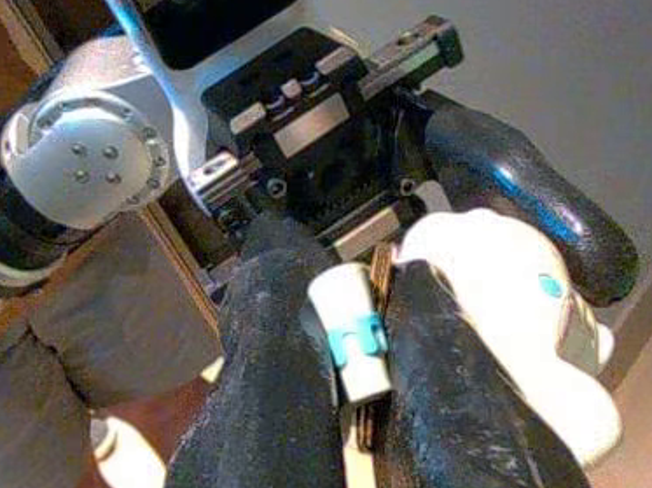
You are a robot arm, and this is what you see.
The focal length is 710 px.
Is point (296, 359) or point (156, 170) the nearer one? point (296, 359)
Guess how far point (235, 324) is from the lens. ~8.5 centimetres
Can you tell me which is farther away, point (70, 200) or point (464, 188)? point (70, 200)
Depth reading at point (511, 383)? ~7.3 centimetres
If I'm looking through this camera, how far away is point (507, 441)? ~6.5 centimetres
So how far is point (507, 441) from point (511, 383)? ~1.0 centimetres
